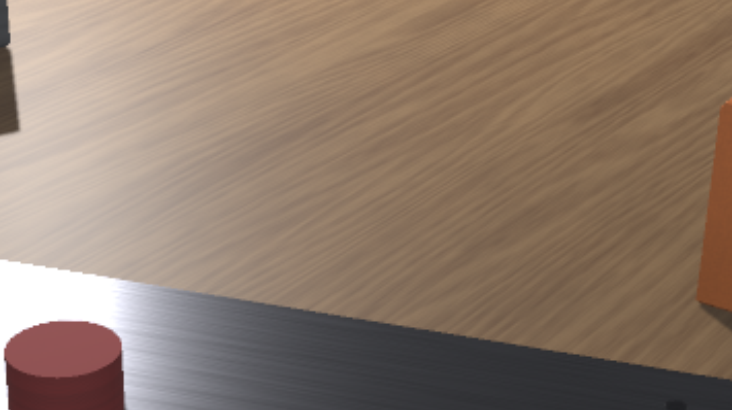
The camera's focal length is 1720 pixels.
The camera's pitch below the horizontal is 25 deg.
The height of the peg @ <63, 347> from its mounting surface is 1 cm.
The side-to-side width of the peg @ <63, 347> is 2 cm.
